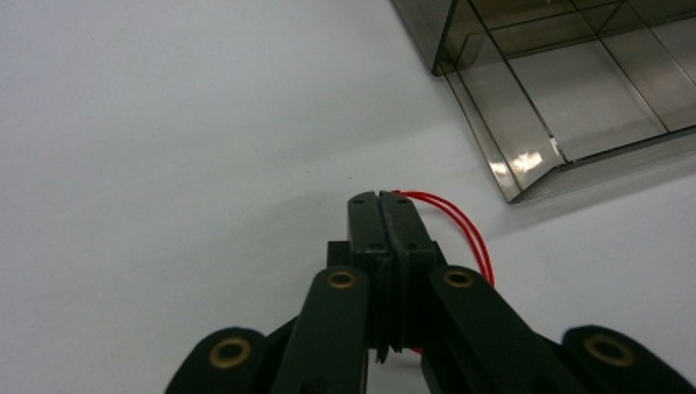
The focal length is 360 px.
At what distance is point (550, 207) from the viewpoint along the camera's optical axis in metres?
0.13

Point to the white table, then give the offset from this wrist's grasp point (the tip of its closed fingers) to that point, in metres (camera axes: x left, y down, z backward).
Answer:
(164,123), offset (0.084, -0.037, -0.031)

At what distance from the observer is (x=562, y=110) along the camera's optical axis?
15.3 centimetres

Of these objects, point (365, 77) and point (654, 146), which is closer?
point (654, 146)

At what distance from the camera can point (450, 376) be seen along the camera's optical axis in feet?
0.22

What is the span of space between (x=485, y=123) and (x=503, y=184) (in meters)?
0.03

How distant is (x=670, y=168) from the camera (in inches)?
5.61

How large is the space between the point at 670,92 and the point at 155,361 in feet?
0.76

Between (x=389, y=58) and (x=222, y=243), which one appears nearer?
(x=222, y=243)

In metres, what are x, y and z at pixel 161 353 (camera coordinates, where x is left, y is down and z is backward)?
(0.058, 0.048, -0.109)

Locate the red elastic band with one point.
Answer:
(460, 225)

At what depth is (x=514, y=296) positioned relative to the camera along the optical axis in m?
0.12

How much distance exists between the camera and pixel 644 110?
0.505 ft

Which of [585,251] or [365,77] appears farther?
[365,77]

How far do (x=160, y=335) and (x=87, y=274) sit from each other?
3.4 cm

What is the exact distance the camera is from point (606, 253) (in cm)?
12.7

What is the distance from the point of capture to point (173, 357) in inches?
4.30

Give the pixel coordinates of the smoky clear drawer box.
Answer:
(567, 91)

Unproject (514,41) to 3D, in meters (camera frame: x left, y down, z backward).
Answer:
(-0.075, -0.070, -0.160)

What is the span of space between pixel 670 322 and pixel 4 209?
23.4 cm
